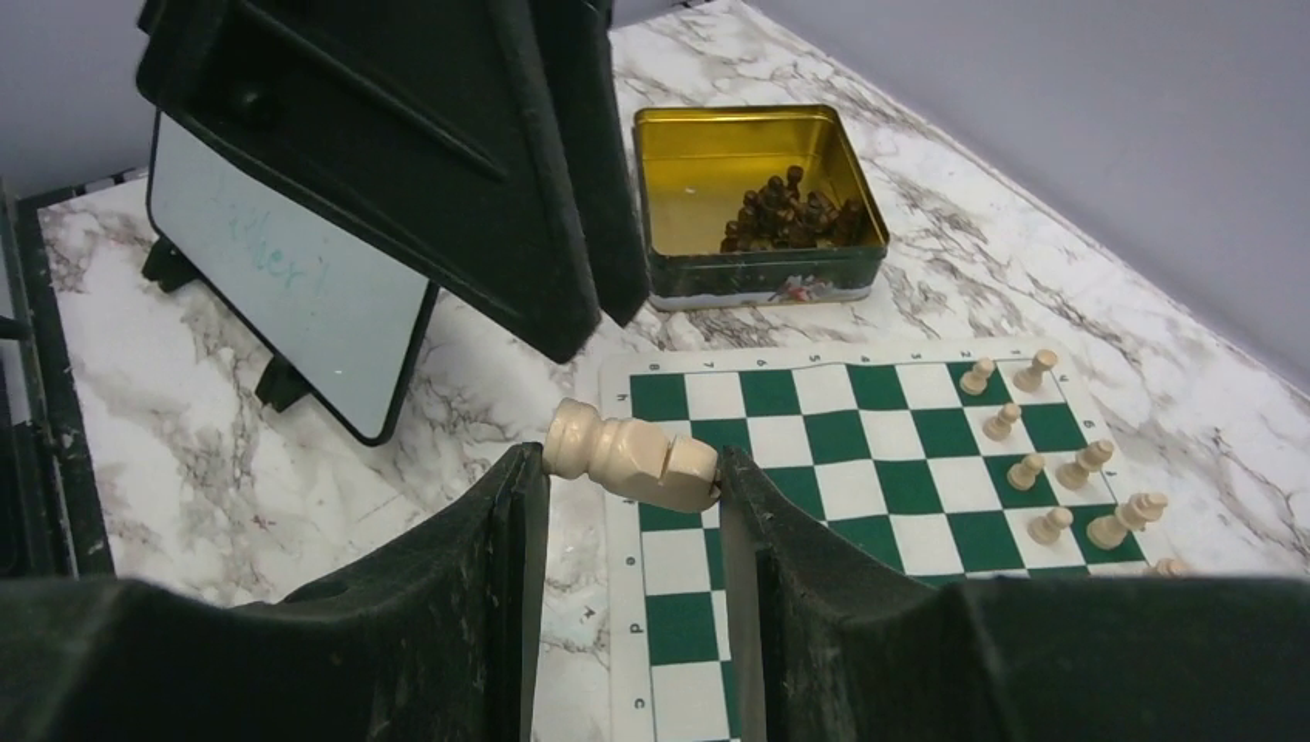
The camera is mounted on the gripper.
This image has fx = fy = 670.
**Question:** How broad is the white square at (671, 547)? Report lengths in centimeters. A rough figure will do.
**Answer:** About 4cm

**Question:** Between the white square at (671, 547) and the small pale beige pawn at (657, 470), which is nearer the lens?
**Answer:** The small pale beige pawn

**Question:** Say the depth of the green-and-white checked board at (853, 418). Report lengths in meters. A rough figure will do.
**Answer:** About 0.44m

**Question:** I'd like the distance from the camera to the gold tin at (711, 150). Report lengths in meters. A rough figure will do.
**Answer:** About 0.57m

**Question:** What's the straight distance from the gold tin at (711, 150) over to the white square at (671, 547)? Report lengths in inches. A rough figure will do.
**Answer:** About 14in

